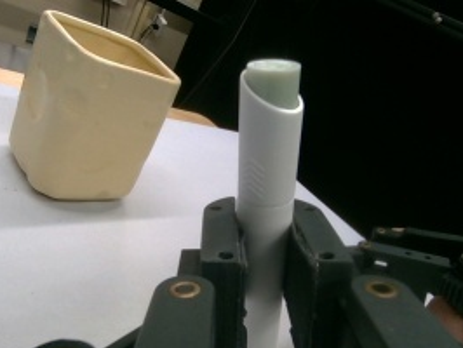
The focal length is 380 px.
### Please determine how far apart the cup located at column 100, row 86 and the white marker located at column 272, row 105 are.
17.5 centimeters

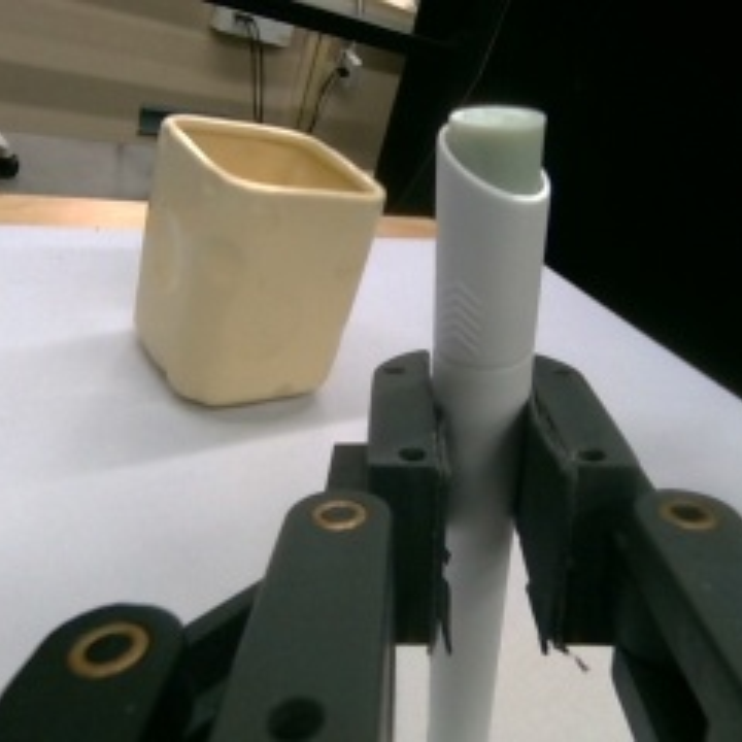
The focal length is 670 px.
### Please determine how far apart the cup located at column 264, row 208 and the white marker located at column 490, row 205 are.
18.9 centimeters

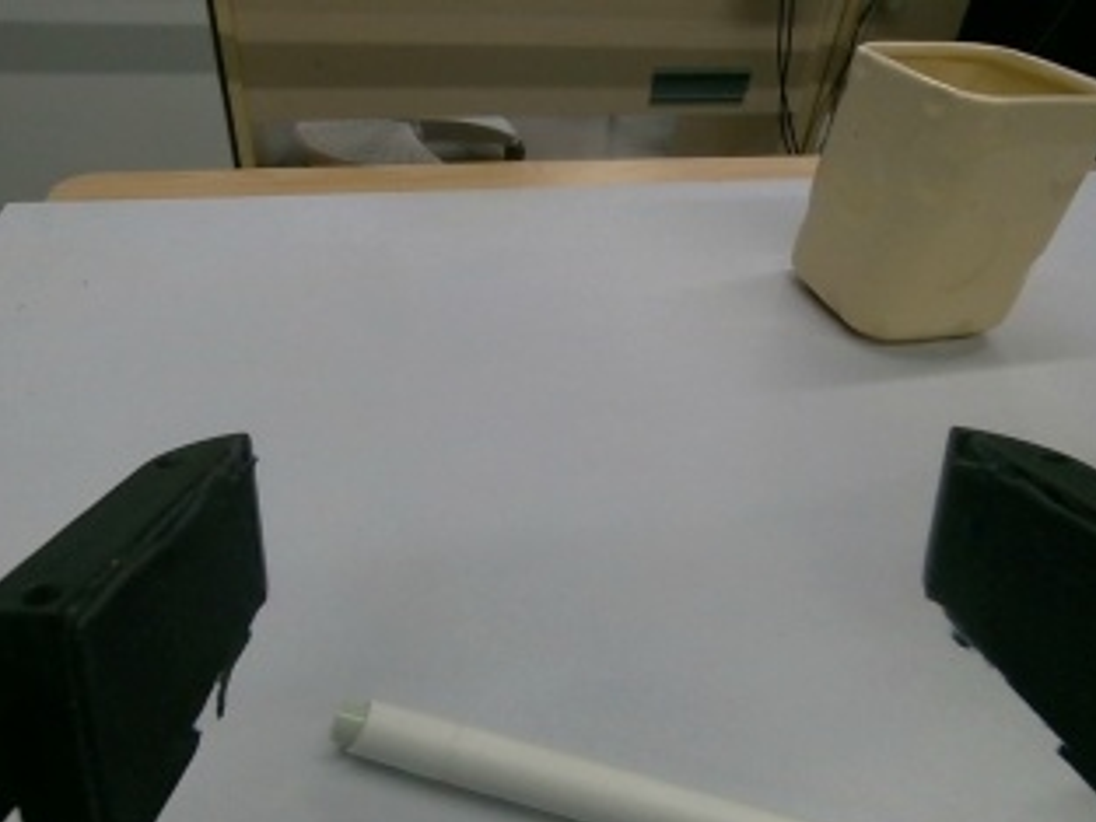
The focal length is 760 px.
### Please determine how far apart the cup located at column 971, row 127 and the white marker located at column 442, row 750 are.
27.7 centimeters

